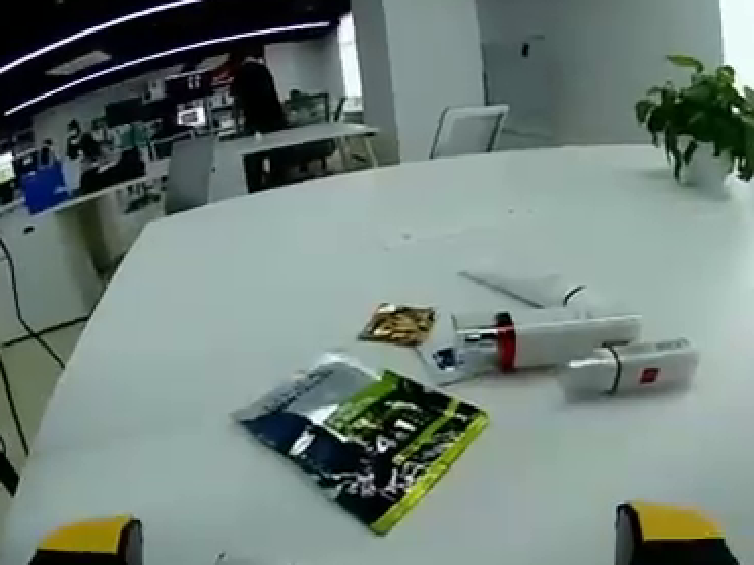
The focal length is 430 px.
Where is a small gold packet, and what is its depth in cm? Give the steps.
Position in the image: (397, 324)
Endpoints: (370, 321), (432, 328)
Size in pixels = sqrt((432 - 370)^2 + (328 - 321)^2) = 62 px
Actual size ≈ 6.3 cm
Depth = focal length * actual size / size in pixels = 430 * 6.3 / 62 = 43.7 cm
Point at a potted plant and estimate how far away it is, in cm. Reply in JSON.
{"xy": [708, 124], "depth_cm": 69.3}
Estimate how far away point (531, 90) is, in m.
3.04
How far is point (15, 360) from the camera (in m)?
1.88
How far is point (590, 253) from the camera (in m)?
0.52
